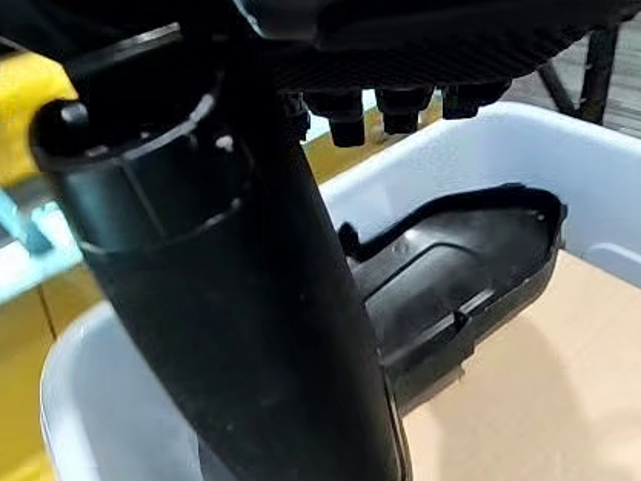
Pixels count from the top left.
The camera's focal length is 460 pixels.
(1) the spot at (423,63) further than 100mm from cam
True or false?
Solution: false
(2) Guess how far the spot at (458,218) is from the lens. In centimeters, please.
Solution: 35.2cm
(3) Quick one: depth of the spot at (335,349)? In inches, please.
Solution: 2.7in
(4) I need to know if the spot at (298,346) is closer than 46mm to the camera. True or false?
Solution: false
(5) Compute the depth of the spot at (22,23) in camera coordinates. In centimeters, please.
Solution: 5.4cm
